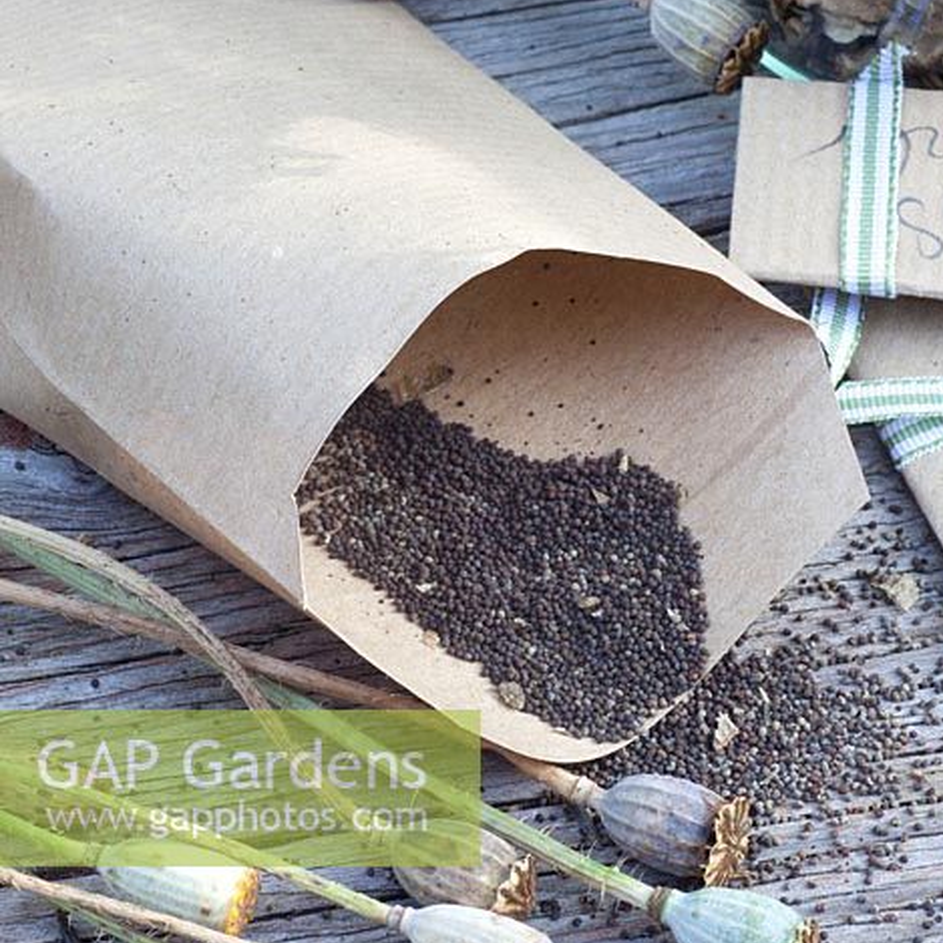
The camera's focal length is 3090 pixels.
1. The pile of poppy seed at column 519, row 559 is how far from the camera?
0.436 meters
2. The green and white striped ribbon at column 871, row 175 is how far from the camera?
0.449 meters
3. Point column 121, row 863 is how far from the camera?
0.399 meters
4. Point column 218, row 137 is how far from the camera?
0.428 meters
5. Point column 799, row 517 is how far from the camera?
0.431 meters
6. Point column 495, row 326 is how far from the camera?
0.456 meters
